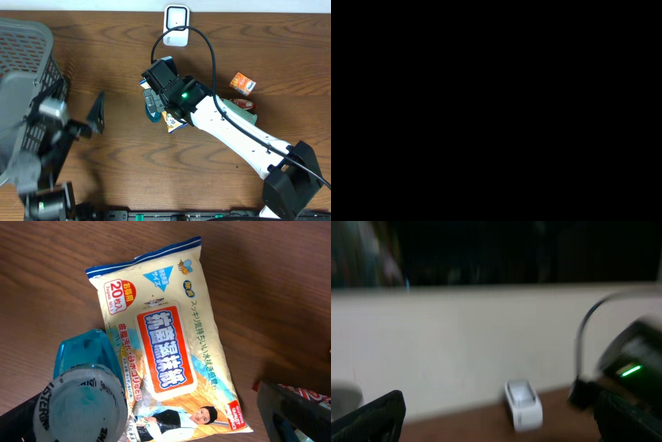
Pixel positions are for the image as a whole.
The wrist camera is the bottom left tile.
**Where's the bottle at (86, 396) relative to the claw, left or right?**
Left, judging by the image.

